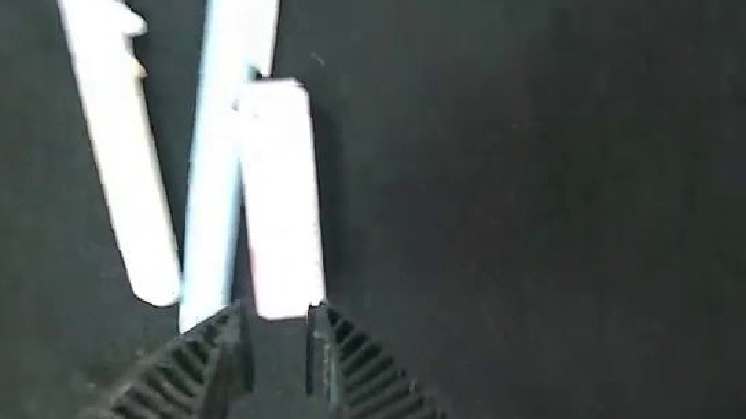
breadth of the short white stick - 1.8cm.
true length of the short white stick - 6.0cm.
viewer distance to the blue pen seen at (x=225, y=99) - 16.3cm.
